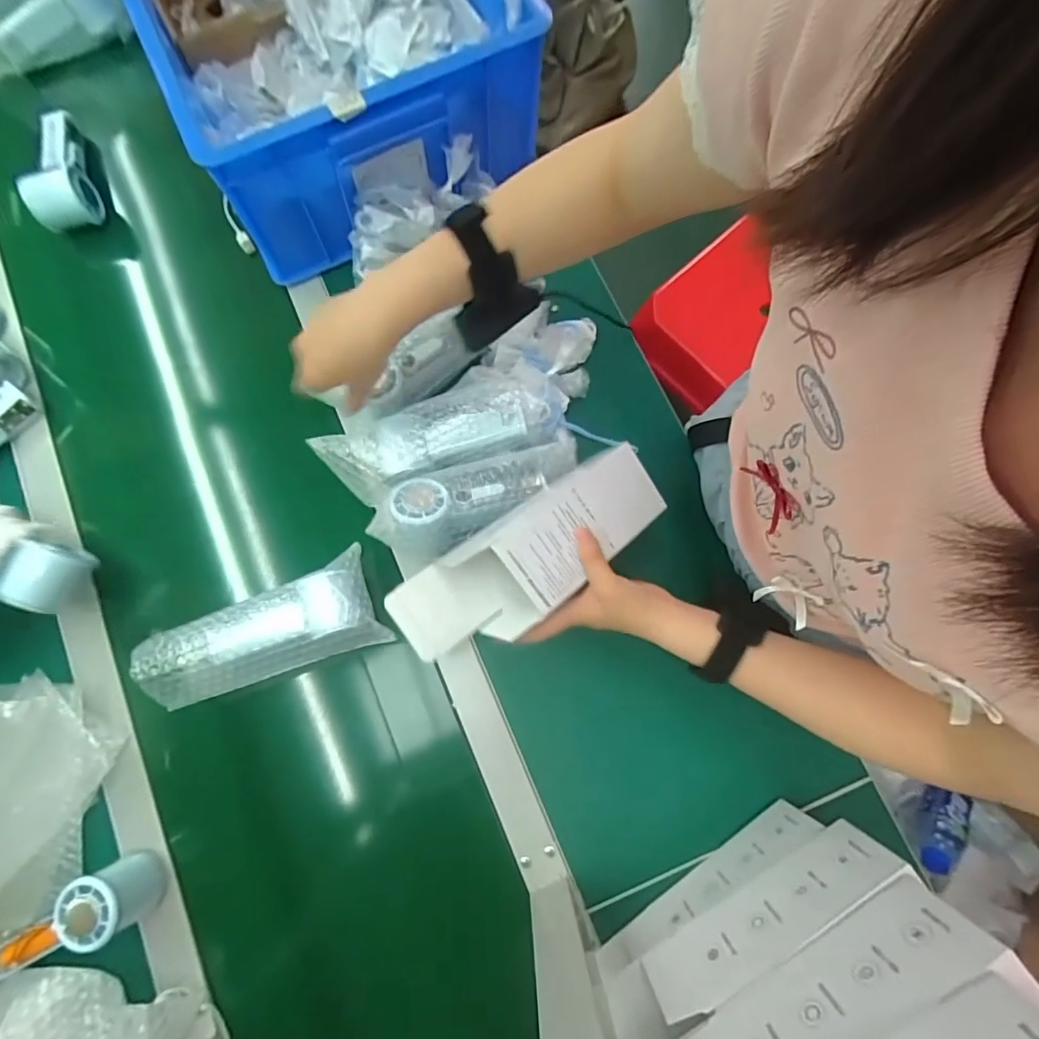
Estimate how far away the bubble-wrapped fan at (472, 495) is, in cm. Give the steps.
Endpoints: (377, 539), (576, 440)
Real size ≈ 21.2 cm
Size in the image = √((576 − 377)² + (539 − 440)²) = 222 px
Focal length ≈ 510 px
Depth = focal length × real size / size in the image = 510 × 21.2 / 222 = 48.7 cm
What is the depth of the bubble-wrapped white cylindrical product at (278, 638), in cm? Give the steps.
Endpoints: (134, 681), (368, 593)
Real size ≈ 23.3 cm
Size in the image = √((368 − 134)² + (681 − 593)²) = 250 px
Depth = focal length × real size / size in the image = 510 × 23.3 / 250 = 47.5 cm
